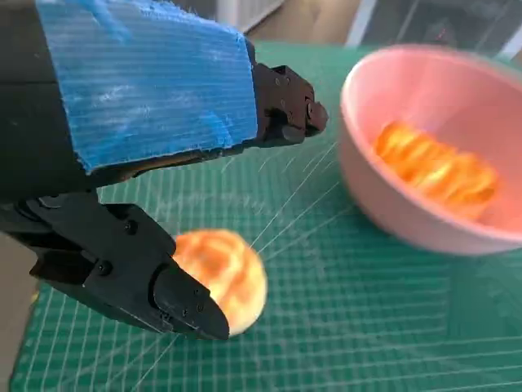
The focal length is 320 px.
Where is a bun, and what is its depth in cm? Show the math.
Pixel: (232, 274)
Edge pixels: (196, 230), (259, 316)
Apparent size = √((259 − 196)² + (316 − 230)²) = 107 px
Real size ≈ 7.3 cm
Depth = focal length × real size / apparent size = 320 × 7.3 / 107 = 21.8 cm
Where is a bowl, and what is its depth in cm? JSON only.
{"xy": [384, 211], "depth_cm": 23.0}
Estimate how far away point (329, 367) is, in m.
0.22
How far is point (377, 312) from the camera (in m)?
0.25
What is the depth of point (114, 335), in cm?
21.8
